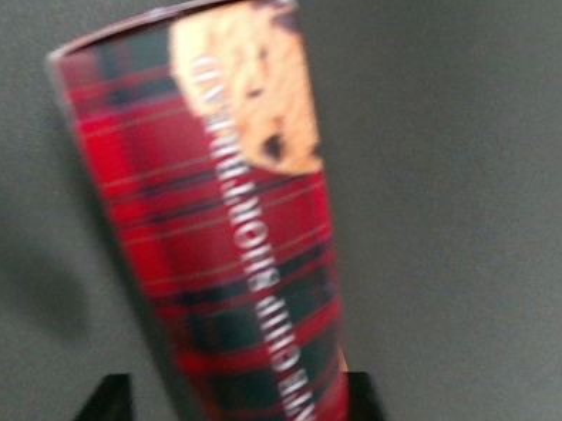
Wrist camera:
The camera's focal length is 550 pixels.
What's the distance to the box at x=232, y=278 from the camera position?
The camera is 4.5 inches from the box at x=232, y=278.

distance the box at x=232, y=278 and the spot at x=80, y=344
approx 3.2 inches

Compare the depth of the spot at x=309, y=251 and the spot at x=80, y=344. Which is farther?
The spot at x=80, y=344 is farther.

